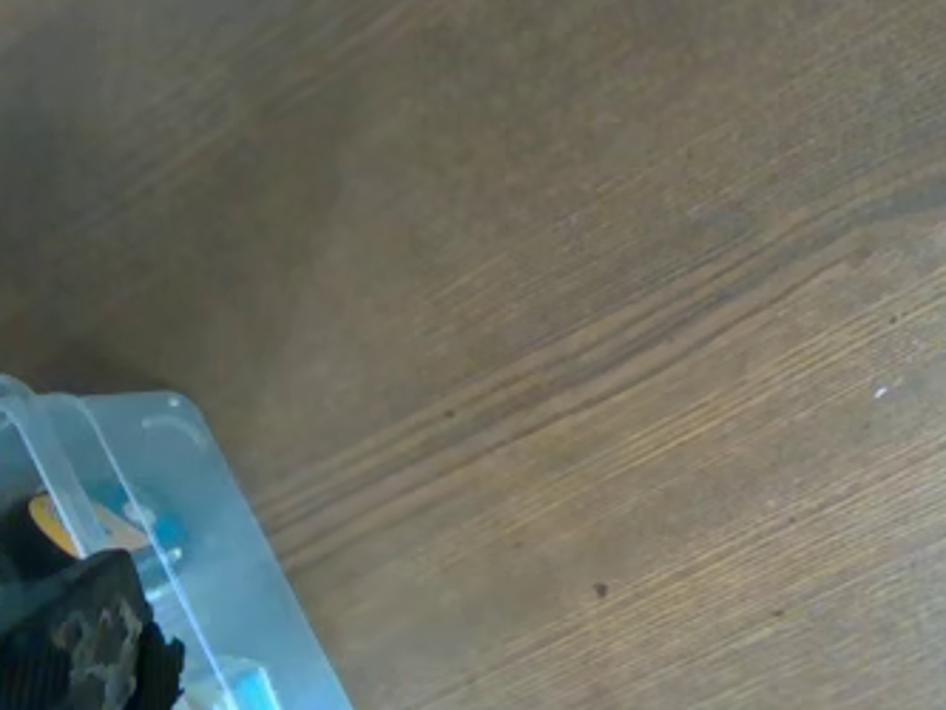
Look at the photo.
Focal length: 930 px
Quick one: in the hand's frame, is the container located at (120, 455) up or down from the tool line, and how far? 12.5 centimeters down
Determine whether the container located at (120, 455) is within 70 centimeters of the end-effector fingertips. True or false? true
